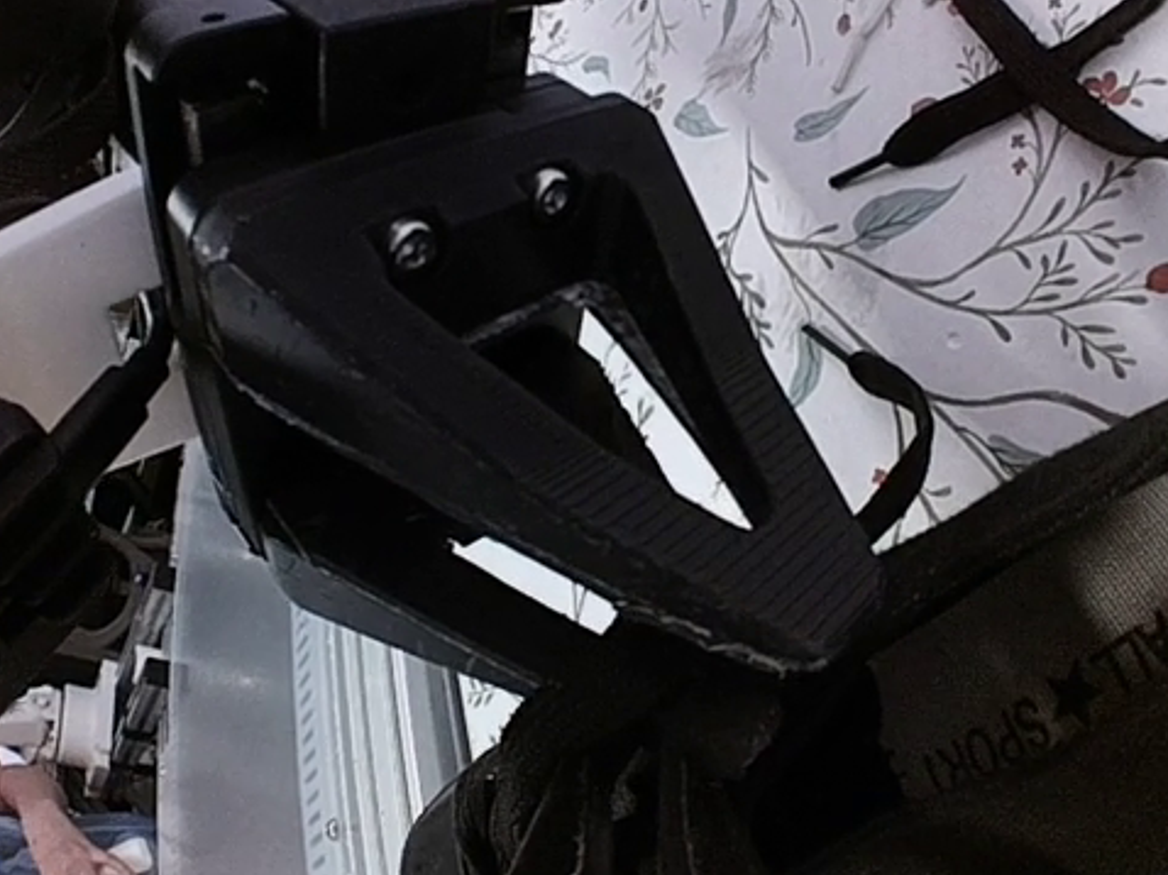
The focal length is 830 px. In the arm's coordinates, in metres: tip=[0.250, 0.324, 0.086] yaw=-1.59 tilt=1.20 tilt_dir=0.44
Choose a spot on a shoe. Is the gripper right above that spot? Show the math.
Shoe: pixel (1071, 604)
Going straight down, the gripper lands at: (875, 773)
Offset right in the image ≈ 0.037 m
Offset up in the image ≈ 0.021 m
Image right, in the arm's axes = (cos(yaw), sin(yaw)) = (cos(-1.59), sin(-1.59)) = (-0.019, -1.000)
Image up, in the arm's axes = (-sin(yaw), cos(yaw)) = (1.000, -0.019)
Move = offset right · image right + offset up · image up = 0.037 · (-0.019, -1.000) + 0.021 · (1.000, -0.019) = (0.020, -0.037) m
Target = tip + move = (0.250, 0.324) + (0.020, -0.037) = (0.270, 0.287) m
Distance to move = √(0.020² + (-0.037)²) = 0.042 m
Lined up (within 0.02 m)? 0.042 ≥ 0.02, so no
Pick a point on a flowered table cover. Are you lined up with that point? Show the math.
Flowered table cover: pixel (1054, 287)
Going straight down, the gripper lands at: (875, 773)
Offset right in the image ≈ 0.043 m
Offset up in the image ≈ 0.086 m
Image right, in the arm's axes = (cos(yaw), sin(yaw)) = (cos(-1.59), sin(-1.59)) = (-0.019, -1.000)
Image up, in the arm's axes = (-sin(yaw), cos(yaw)) = (1.000, -0.019)
Move = offset right · image right + offset up · image up = 0.043 · (-0.019, -1.000) + 0.086 · (1.000, -0.019) = (0.085, -0.045) m
Target = tip + move = (0.250, 0.324) + (0.085, -0.045) = (0.335, 0.279) m
Distance to move = √(0.085² + (-0.045)²) = 0.096 m
Lined up (within 0.02 m)? 0.096 ≥ 0.02, so no
